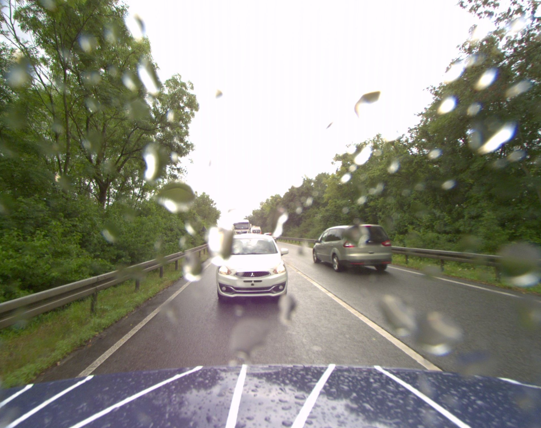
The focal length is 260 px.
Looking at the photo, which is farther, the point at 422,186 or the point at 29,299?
the point at 422,186

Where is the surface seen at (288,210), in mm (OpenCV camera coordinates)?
(2953, -449, 47285)

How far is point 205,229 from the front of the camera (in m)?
31.8

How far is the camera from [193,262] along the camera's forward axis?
551 inches

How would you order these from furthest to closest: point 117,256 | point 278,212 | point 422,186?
1. point 278,212
2. point 422,186
3. point 117,256

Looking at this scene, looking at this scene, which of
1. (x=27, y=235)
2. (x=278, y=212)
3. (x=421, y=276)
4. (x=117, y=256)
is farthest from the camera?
(x=278, y=212)

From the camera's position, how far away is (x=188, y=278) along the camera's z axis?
9.34 metres

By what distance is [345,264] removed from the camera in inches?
349

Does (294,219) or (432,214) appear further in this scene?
(294,219)

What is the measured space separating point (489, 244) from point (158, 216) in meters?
19.6

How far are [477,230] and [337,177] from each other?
1675cm

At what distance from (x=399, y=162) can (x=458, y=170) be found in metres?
4.20

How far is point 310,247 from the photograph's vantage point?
82.7 ft

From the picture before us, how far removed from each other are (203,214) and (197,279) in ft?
128

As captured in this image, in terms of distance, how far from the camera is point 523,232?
988 centimetres

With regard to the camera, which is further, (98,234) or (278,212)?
(278,212)

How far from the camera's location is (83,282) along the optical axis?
568cm

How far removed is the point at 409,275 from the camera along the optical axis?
9.49 metres

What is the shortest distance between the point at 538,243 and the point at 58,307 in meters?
13.5

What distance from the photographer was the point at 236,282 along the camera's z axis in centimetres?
519

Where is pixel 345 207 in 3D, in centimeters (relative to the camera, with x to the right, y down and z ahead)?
(750, -52, 2760)

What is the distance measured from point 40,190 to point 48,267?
501 centimetres

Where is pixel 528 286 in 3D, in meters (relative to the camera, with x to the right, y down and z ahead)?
(6.84, 1.97, 7.50)
